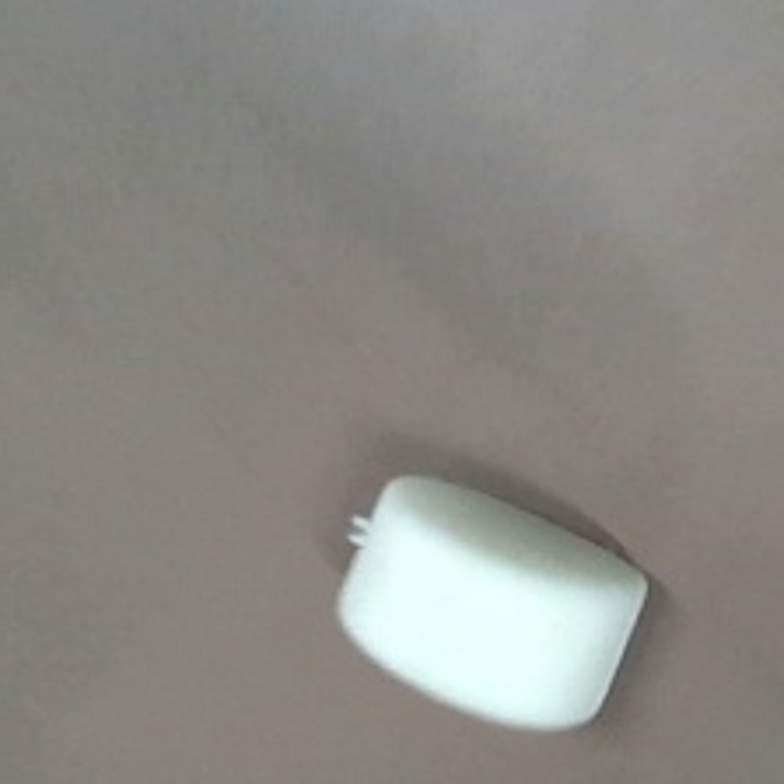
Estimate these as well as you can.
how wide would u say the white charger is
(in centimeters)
It measures about 6.1 cm.
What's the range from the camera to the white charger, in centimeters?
27.4 cm, roughly.
